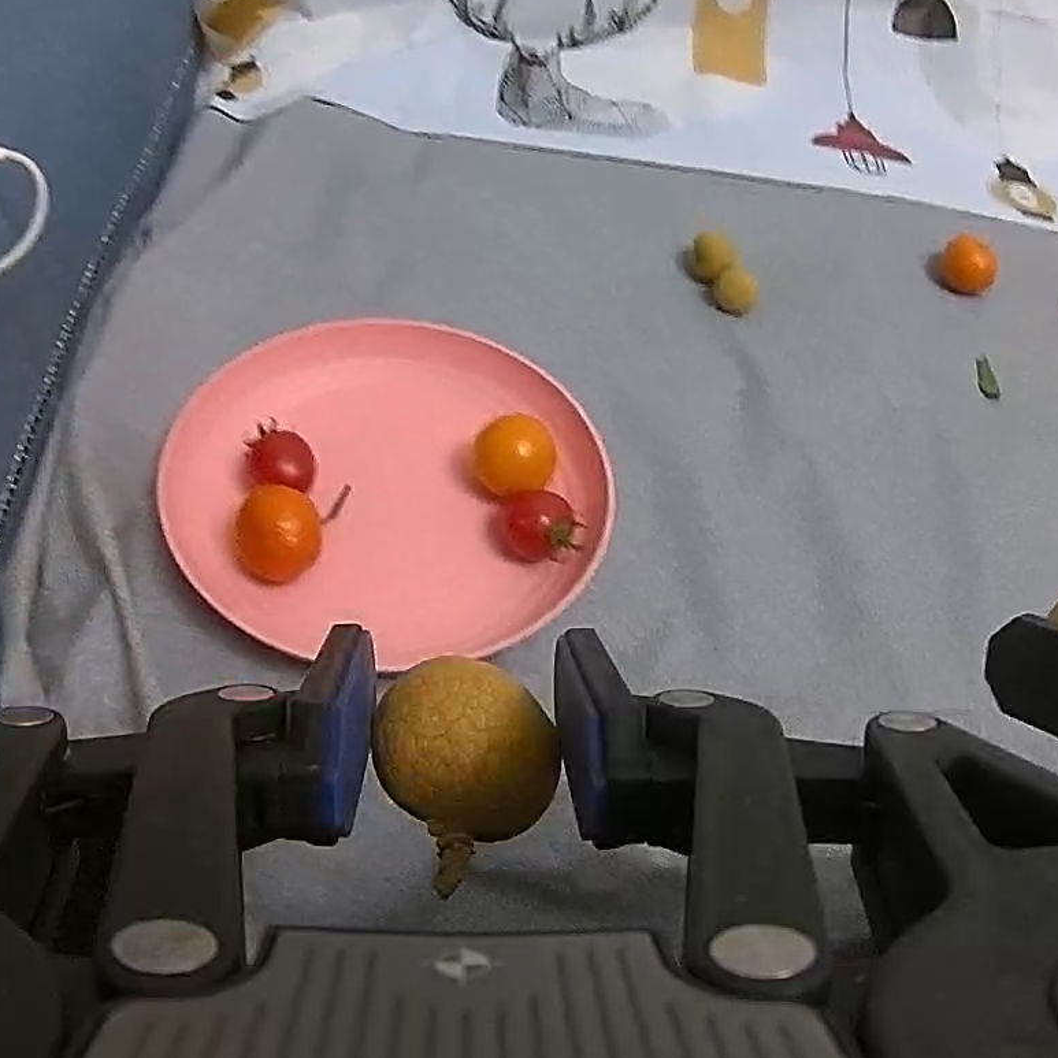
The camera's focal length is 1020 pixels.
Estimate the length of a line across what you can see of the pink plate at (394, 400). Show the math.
Physical size ~ 19.8 cm
Edges: (158, 460), (609, 527)
Size in pixels = sqrt((609 - 158)**2 + (527 - 460)**2) = 456 px
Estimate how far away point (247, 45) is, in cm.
73.1
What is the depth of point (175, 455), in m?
0.437
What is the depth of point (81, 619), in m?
0.382
